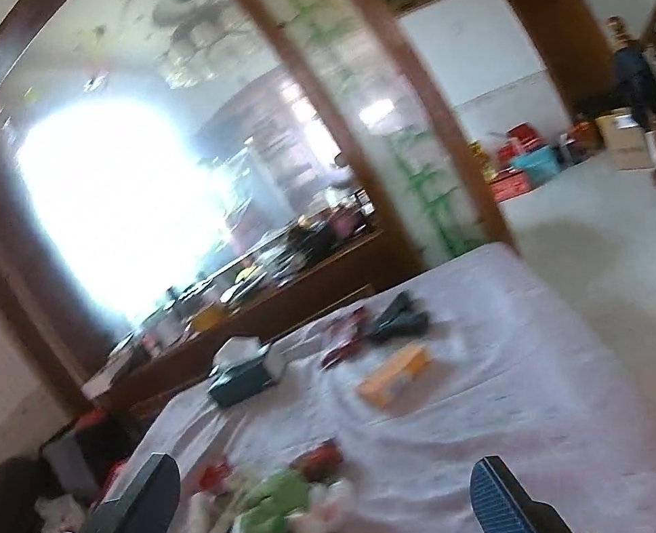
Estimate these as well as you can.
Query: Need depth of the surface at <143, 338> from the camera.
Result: 127.3cm
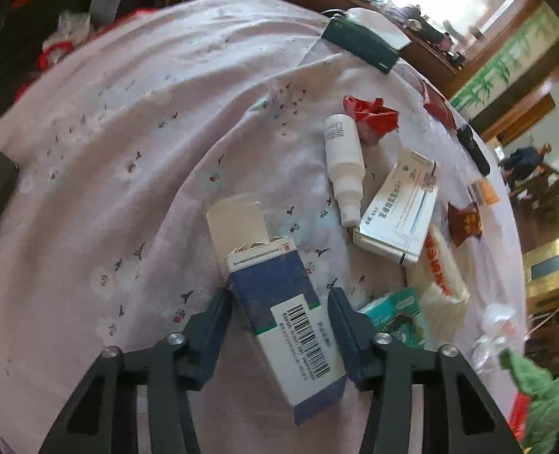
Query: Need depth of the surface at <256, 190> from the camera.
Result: 15.8cm
